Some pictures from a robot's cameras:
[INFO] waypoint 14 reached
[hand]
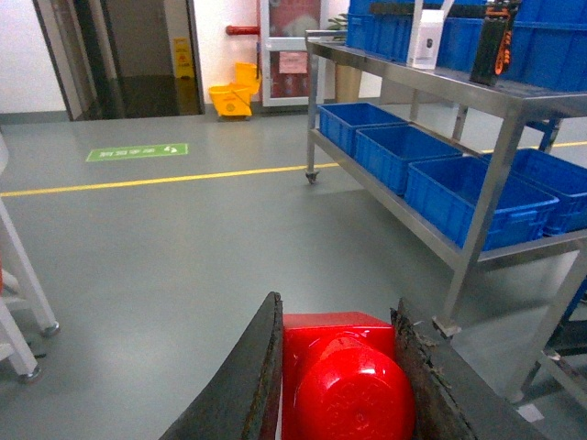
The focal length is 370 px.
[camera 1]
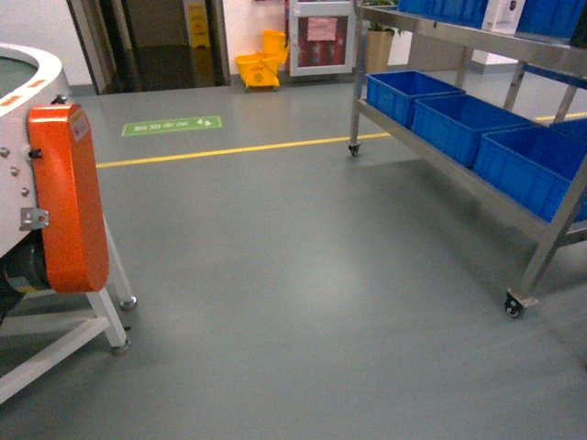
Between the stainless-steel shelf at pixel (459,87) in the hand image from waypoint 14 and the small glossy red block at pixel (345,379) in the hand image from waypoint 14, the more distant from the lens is the stainless-steel shelf.
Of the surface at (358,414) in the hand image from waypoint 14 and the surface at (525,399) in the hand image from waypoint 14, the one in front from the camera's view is the surface at (358,414) in the hand image from waypoint 14.
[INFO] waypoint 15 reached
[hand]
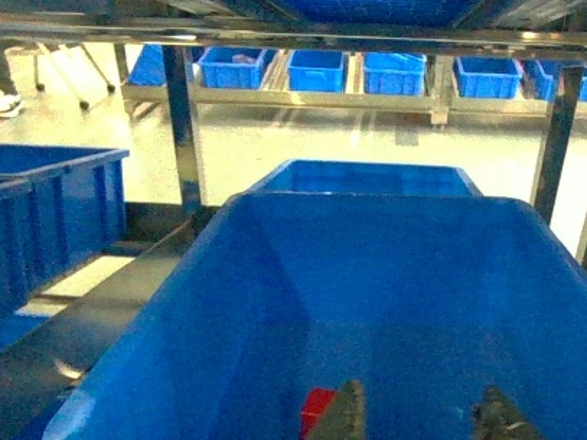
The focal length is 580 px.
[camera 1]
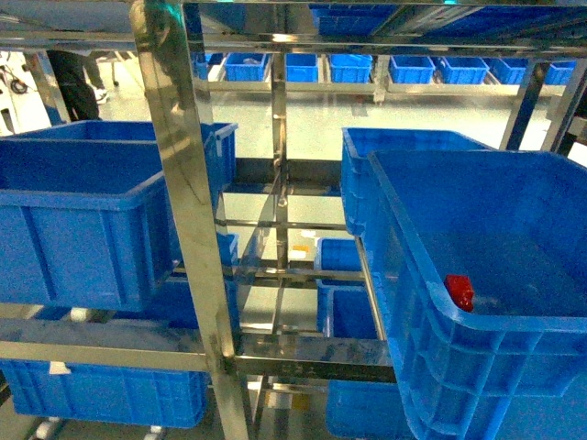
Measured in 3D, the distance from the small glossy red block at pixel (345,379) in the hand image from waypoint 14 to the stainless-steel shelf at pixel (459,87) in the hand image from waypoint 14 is 1211 mm.
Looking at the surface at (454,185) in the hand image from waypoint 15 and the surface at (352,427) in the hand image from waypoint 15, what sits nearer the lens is the surface at (352,427) in the hand image from waypoint 15.
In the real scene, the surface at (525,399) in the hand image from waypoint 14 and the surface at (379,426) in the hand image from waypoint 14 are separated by 1440 mm, point to point.
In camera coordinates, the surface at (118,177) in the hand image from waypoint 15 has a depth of 1126 mm.
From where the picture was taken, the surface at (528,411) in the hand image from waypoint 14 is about 1167 mm away.
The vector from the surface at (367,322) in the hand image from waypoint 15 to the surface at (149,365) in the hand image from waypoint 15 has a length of 369 mm.
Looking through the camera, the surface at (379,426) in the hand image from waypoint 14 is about 73 mm away.
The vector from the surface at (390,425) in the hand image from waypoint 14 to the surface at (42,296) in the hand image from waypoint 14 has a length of 1581 mm.
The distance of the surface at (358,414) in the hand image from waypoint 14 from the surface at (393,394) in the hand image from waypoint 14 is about 8 mm.
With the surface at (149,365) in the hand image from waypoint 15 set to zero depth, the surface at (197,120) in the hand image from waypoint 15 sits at 726 mm.
